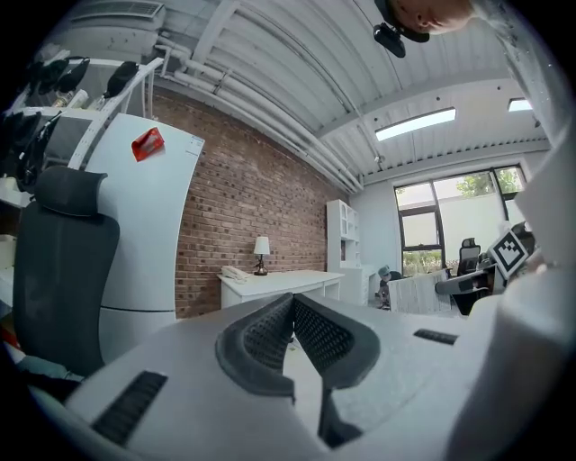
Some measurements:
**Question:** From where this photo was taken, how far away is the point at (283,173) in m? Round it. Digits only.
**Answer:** 1.8

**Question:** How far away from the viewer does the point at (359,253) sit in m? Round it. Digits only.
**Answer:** 2.7

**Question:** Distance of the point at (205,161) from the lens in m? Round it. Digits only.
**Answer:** 1.1

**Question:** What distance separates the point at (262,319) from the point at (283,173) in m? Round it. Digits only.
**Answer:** 1.9

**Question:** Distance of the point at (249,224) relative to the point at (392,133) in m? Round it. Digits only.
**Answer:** 2.2

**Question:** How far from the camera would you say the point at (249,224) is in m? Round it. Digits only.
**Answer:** 1.4

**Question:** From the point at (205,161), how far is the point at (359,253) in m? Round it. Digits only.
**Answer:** 3.1

